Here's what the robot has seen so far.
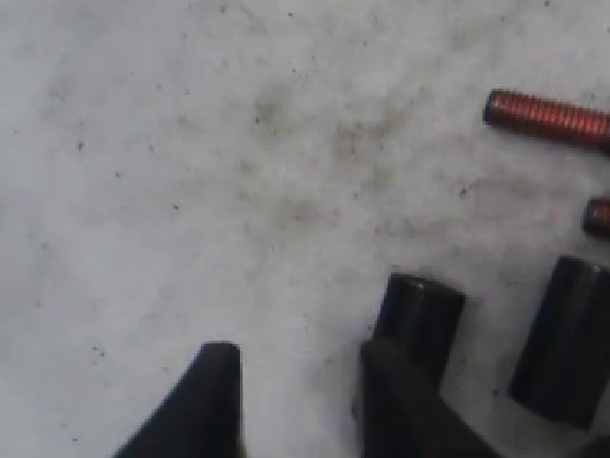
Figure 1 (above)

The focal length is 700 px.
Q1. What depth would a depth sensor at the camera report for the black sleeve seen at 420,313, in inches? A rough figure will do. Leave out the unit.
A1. 6

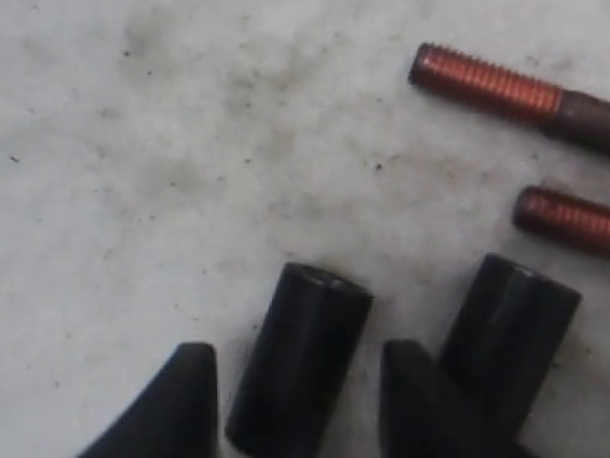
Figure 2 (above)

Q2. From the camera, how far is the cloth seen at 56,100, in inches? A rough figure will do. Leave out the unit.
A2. 6

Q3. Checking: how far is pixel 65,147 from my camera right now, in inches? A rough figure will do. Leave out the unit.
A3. 6

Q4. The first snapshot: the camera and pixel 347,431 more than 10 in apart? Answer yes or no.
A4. no

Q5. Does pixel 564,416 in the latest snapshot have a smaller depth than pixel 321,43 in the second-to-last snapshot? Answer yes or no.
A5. yes

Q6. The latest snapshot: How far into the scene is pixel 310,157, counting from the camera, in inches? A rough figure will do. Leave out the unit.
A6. 5

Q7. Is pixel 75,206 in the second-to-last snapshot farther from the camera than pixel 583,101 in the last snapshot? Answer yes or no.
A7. yes

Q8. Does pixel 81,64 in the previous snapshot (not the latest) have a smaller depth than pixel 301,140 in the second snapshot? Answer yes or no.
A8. no

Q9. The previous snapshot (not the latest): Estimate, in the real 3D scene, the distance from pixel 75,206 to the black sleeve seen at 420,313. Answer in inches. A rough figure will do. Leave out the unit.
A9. 4

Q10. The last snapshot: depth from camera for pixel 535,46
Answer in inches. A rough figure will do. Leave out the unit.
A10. 5

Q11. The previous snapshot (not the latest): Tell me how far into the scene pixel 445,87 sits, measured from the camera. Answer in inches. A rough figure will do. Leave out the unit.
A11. 7

